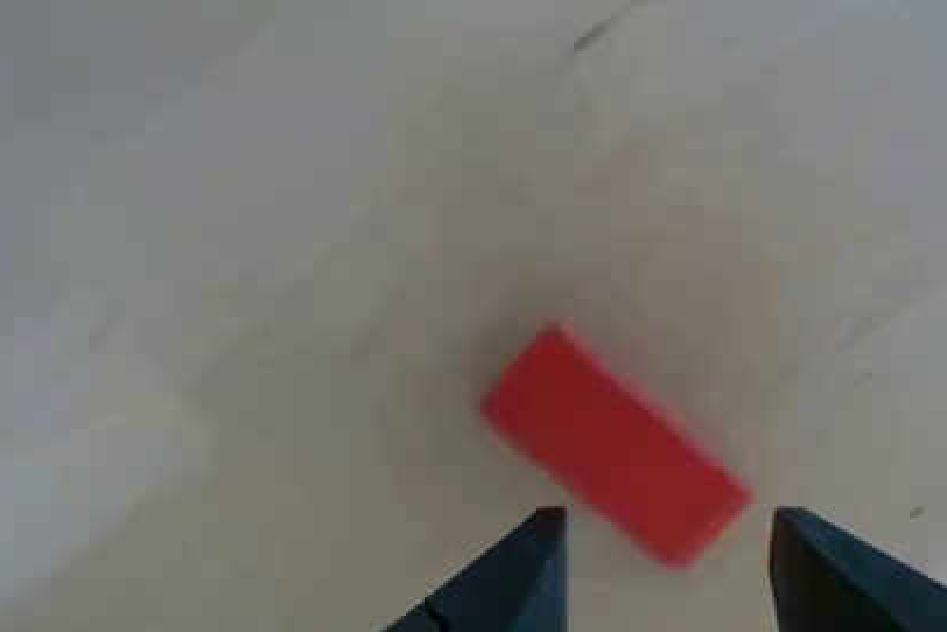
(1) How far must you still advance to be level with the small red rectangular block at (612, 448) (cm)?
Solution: 2.1 centimetres
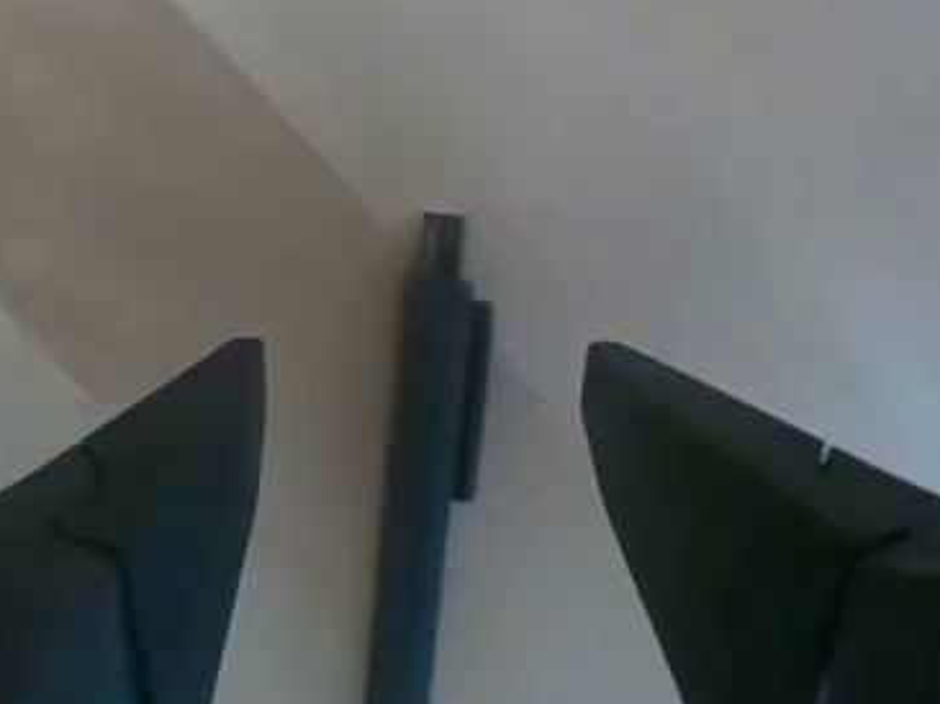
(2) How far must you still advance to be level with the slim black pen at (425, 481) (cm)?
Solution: 0.6 centimetres
